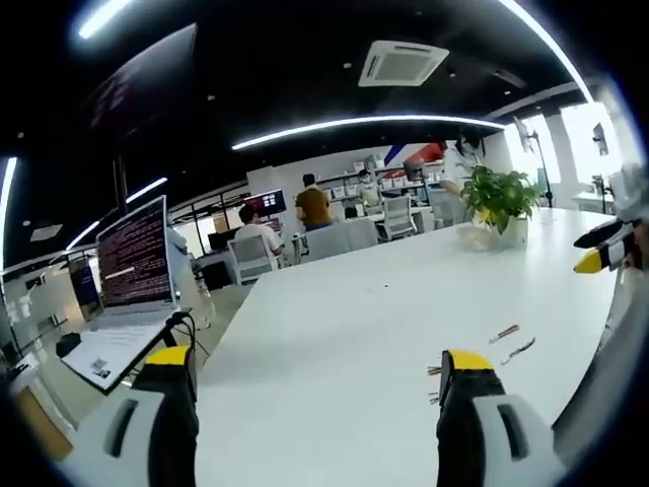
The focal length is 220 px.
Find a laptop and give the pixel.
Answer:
(129,267)

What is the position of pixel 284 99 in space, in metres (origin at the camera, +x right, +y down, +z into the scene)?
(-0.559, -2.337, 2.623)

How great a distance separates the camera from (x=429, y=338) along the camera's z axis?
1.132ft

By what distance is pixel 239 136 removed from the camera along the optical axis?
3369 mm

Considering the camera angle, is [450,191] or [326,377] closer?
[326,377]

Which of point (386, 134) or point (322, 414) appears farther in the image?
point (386, 134)

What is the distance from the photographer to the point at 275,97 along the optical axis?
2.508m

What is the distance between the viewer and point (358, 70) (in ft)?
7.007

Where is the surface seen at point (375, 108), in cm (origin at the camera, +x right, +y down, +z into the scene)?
(105.2, -279.2, 333.5)

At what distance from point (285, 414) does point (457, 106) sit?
5.514 metres

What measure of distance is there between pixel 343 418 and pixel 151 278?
45.5cm

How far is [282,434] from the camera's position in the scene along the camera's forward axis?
0.211 metres

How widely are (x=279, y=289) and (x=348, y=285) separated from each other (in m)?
0.308

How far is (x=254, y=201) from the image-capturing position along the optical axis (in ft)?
10.750

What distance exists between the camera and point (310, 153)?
4982 mm

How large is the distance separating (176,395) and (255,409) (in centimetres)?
28.9

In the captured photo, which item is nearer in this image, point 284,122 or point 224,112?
point 224,112

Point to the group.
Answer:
(521, 347)

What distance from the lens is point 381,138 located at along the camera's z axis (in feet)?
16.334
